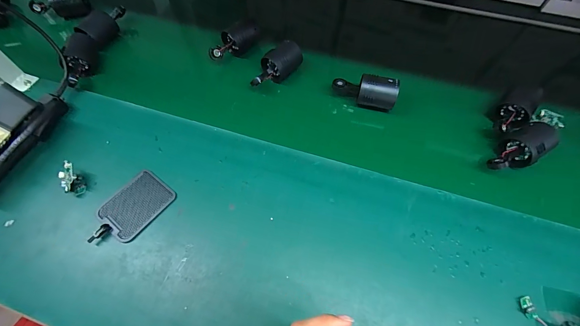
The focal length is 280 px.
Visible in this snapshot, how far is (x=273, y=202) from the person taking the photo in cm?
43.3

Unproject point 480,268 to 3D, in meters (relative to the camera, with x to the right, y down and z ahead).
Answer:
(0.262, 0.145, 0.387)

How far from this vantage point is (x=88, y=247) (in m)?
0.399

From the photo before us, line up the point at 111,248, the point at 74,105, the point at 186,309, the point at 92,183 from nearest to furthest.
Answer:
the point at 186,309, the point at 111,248, the point at 92,183, the point at 74,105

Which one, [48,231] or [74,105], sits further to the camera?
[74,105]

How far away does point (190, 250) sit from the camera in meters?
0.399

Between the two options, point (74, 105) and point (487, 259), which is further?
point (74, 105)

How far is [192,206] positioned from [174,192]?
3.9 cm

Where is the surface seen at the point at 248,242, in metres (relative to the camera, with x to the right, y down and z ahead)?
(-0.059, 0.113, 0.401)

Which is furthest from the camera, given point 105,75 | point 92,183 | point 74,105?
point 105,75

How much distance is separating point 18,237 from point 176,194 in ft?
0.725

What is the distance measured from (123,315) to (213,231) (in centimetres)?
14.7

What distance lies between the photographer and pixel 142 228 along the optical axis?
413 mm

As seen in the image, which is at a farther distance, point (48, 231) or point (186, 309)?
point (48, 231)

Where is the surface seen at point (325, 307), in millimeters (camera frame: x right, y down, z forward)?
(47, 188, 365)

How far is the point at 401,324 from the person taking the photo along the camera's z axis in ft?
1.169

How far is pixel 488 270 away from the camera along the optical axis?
386 millimetres

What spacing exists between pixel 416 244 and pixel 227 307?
273 millimetres

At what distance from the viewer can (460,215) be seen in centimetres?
42.4

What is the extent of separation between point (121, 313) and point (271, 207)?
234 mm

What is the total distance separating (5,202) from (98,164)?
139 mm

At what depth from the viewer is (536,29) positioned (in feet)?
2.360

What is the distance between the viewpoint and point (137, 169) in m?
0.463
